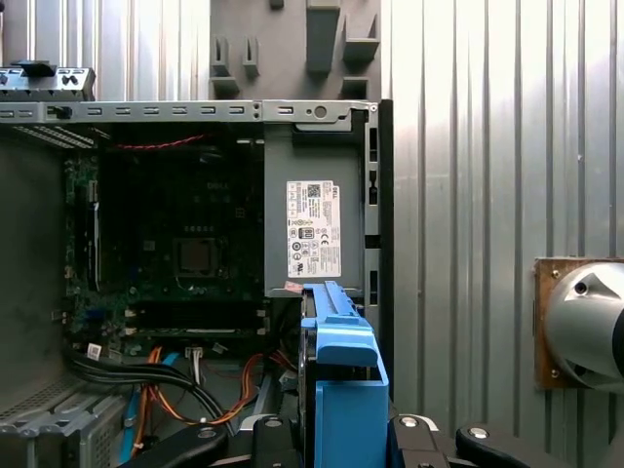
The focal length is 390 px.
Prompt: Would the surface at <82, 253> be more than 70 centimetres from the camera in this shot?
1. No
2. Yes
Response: 1. No

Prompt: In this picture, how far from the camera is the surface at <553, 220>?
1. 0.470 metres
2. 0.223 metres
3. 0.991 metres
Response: 1. 0.470 metres

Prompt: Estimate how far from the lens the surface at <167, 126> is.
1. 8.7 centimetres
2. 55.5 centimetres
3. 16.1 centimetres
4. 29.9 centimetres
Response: 4. 29.9 centimetres

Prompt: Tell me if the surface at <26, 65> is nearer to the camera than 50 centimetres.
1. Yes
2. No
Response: 1. Yes

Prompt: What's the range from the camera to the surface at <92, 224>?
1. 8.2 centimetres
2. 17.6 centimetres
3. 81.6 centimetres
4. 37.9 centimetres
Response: 4. 37.9 centimetres

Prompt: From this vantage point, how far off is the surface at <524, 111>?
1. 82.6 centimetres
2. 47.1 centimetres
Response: 2. 47.1 centimetres

